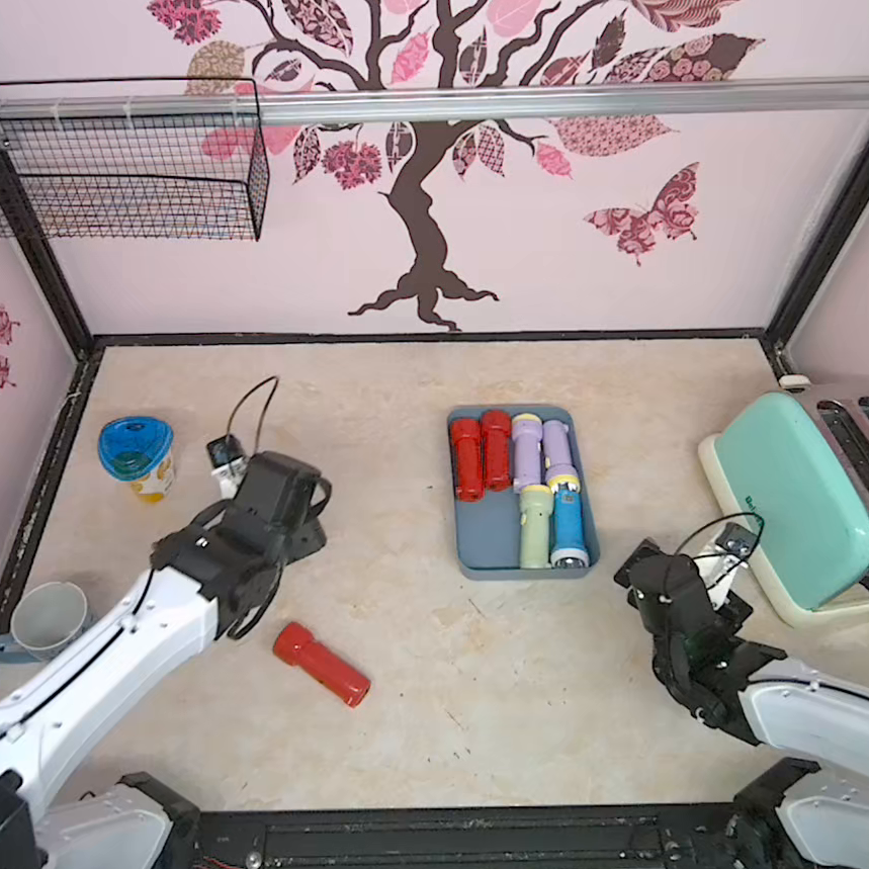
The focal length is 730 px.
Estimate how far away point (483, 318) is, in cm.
124.2
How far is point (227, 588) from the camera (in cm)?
55.8
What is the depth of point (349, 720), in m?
0.84
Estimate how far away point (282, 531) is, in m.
0.65
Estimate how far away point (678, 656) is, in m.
0.68
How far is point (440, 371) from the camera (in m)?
1.21
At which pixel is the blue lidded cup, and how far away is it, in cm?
(139, 450), 96.6 cm
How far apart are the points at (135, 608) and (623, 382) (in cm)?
87.7
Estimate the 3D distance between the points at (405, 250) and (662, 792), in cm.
80.6
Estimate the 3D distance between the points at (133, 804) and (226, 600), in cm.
22.3
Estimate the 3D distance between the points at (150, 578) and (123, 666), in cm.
6.8
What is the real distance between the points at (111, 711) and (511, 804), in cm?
49.6
